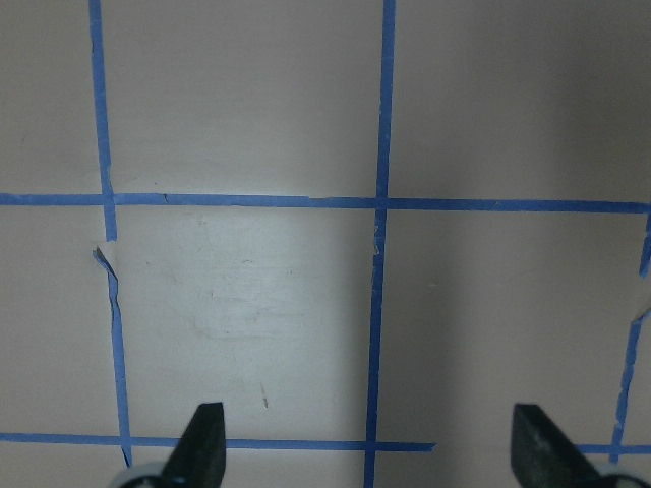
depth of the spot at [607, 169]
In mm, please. 411 mm
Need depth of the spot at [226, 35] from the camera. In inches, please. 15.4 in
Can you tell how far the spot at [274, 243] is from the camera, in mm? 427 mm
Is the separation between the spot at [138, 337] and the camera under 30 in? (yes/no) yes
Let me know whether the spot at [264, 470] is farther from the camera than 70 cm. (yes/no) no
